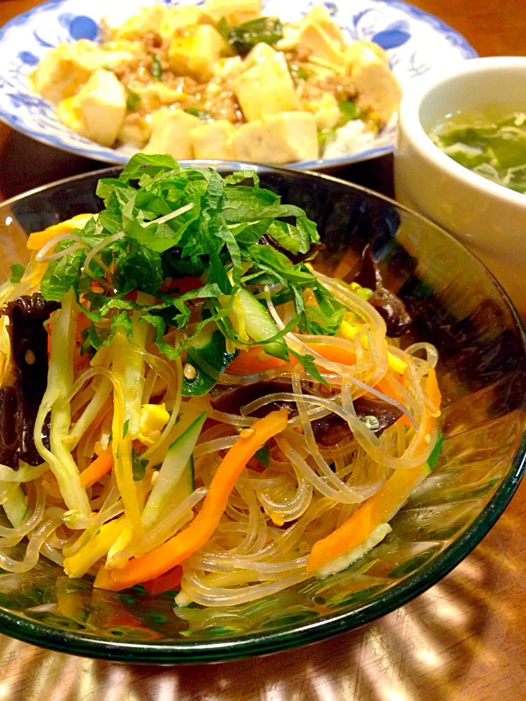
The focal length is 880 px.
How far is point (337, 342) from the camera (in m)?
0.25
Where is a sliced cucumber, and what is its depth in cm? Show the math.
Location: (174, 473)
Edge pixels: (147, 527), (204, 412)
Size in the image = √((204 − 147)² + (527 − 412)²) = 128 px
Physical size ≈ 3.4 cm
Depth = focal length × physical size / size in the image = 880 × 3.4 / 128 = 23.4 cm
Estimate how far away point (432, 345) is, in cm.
28.0
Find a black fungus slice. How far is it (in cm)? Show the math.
Location: (320, 426)
Edge pixels: (210, 393), (394, 422)
Size in the image = √((394 − 210)² + (422 − 393)²) = 186 px
Physical size ≈ 5.1 cm
Depth = focal length × physical size / size in the image = 880 × 5.1 / 186 = 24.1 cm
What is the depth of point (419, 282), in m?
0.30
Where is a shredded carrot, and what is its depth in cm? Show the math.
Location: (378, 499)
Edge pixels: (311, 571), (440, 391)
Size in the image = √((440 − 311)² + (571 − 391)²) = 221 px
Physical size ≈ 6.0 cm
Depth = focal length × physical size / size in the image = 880 × 6.0 / 221 = 23.9 cm
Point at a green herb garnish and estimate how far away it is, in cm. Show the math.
Location: (201, 250)
Edge pixels: (58, 243), (343, 309)
Size in the image = √((343 − 58)² + (309 − 243)²) = 293 px
Physical size ≈ 7.8 cm
Depth = focal length × physical size / size in the image = 880 × 7.8 / 293 = 23.4 cm
